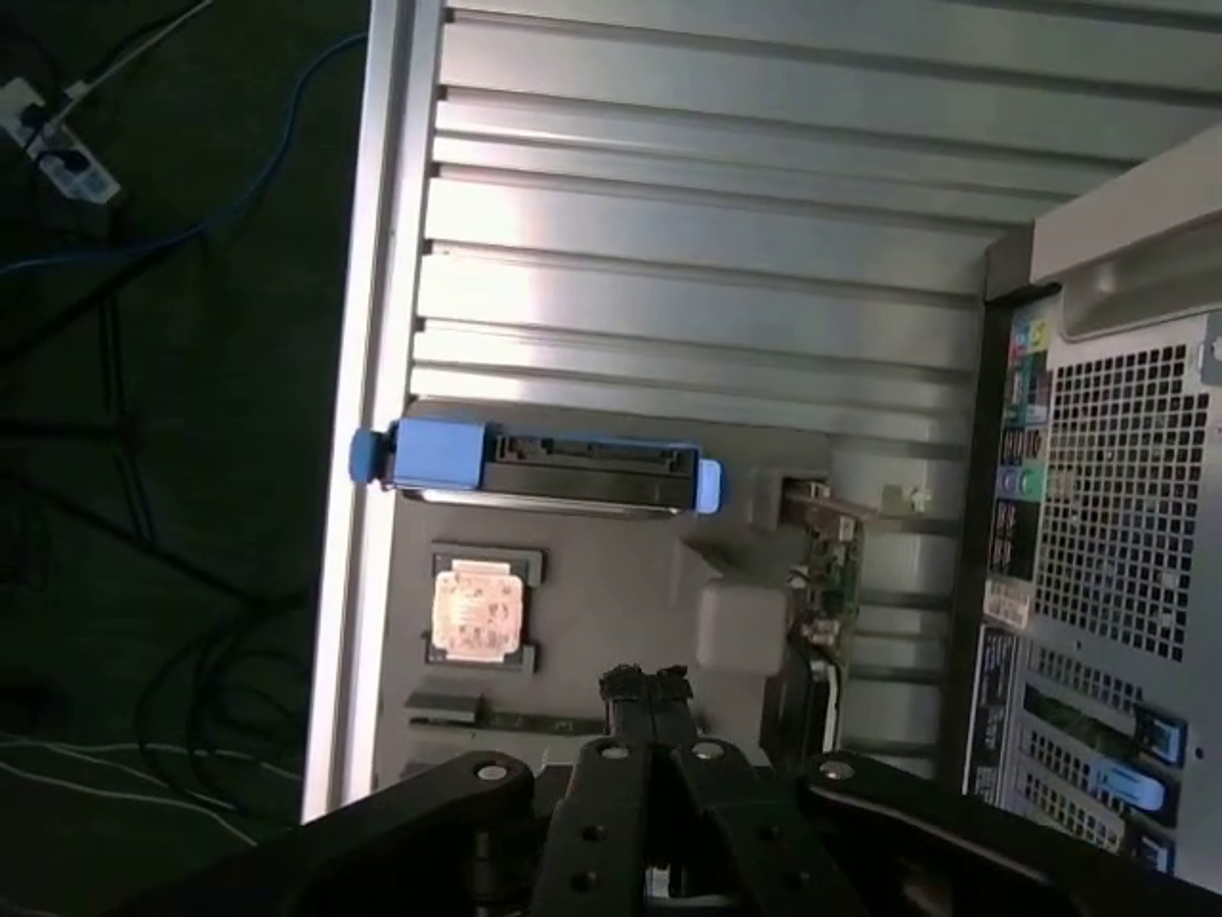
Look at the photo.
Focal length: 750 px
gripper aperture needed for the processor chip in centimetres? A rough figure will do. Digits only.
4

